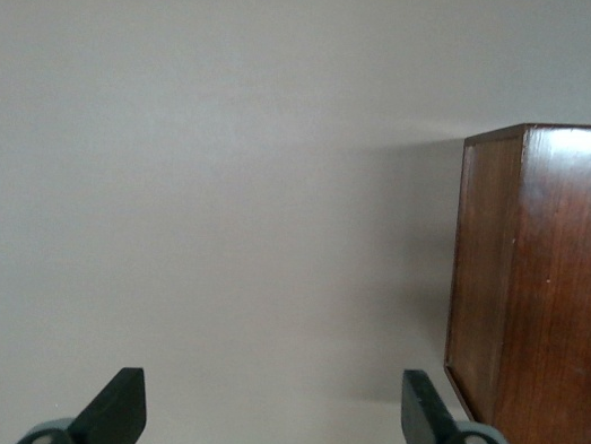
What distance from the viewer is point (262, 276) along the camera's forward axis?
0.677 meters

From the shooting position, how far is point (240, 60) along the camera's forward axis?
644 mm

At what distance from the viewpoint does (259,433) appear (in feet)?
2.318

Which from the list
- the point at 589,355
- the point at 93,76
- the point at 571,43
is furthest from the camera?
the point at 93,76

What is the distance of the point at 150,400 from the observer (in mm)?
720

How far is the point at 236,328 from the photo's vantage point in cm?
69.1

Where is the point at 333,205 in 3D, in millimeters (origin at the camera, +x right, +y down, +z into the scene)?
(57, -25, 652)

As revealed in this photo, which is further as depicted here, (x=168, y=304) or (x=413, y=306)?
(x=168, y=304)

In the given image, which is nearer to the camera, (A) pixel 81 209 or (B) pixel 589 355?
(B) pixel 589 355

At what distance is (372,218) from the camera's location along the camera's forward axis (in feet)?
2.127

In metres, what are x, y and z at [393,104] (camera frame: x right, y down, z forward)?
(0.141, -0.168, 0.627)

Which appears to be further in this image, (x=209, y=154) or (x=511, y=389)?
(x=209, y=154)

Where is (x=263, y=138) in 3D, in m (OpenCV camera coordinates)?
(-0.047, -0.124, 0.653)

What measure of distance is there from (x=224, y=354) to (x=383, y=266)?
0.289 m

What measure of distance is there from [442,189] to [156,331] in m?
0.497

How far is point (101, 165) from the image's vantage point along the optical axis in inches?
26.96

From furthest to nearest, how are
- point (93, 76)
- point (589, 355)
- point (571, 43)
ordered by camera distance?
point (93, 76), point (571, 43), point (589, 355)

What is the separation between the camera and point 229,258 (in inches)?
26.74

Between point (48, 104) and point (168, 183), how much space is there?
0.744ft

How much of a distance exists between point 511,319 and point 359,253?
10.20 inches

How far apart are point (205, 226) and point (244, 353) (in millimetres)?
210

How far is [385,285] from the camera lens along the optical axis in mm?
657

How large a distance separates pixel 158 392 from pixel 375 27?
65.8cm
